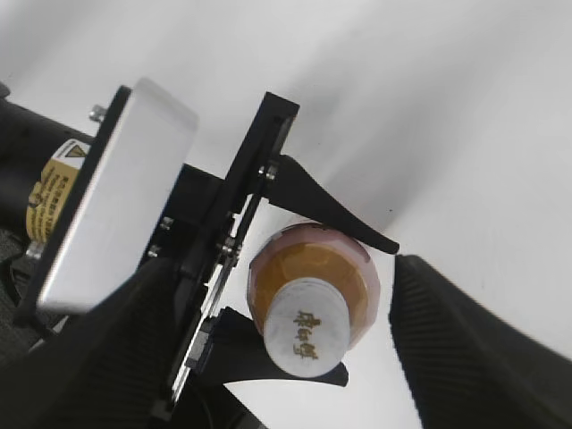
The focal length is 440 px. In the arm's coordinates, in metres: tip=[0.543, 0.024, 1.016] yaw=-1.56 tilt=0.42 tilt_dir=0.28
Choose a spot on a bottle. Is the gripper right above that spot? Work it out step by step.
Bottle: at (313, 295)
Going straight down, the gripper lands at: (299, 253)
Error right in the image: about 0.007 m
Error up in the image: about -0.008 m
Image right, in the arm's axes = (cos(yaw), sin(yaw)) = (cos(-1.56), sin(-1.56)) = (0.011, -1.000)
Image up, in the arm's axes = (-sin(yaw), cos(yaw)) = (1.000, 0.011)
Move = error right * image right + error up * image up = 0.007 * (0.011, -1.000) + (-0.008) * (1.000, 0.011) = (-0.008, -0.007) m
Goal = tip + move = (0.543, 0.024) + (-0.008, -0.007) = (0.535, 0.017) m
Length of the move = sqrt((-0.008)^2 + (-0.007)^2) = 0.011 m
Lined up (within 0.02 m)? 0.011 < 0.02, so yes
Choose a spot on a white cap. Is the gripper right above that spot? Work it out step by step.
White cap: at (307, 323)
Going straight down, the gripper lands at: (299, 253)
Error right in the image: about 0.006 m
Error up in the image: about -0.017 m
Image right, in the arm's axes = (cos(yaw), sin(yaw)) = (cos(-1.56), sin(-1.56)) = (0.011, -1.000)
Image up, in the arm's axes = (-sin(yaw), cos(yaw)) = (1.000, 0.011)
Move = error right * image right + error up * image up = 0.006 * (0.011, -1.000) + (-0.017) * (1.000, 0.011) = (-0.017, -0.006) m
Goal = tip + move = (0.543, 0.024) + (-0.017, -0.006) = (0.526, 0.018) m
Length of the move = sqrt((-0.017)^2 + (-0.006)^2) = 0.018 m
Lined up (within 0.02 m)? 0.018 < 0.02, so yes
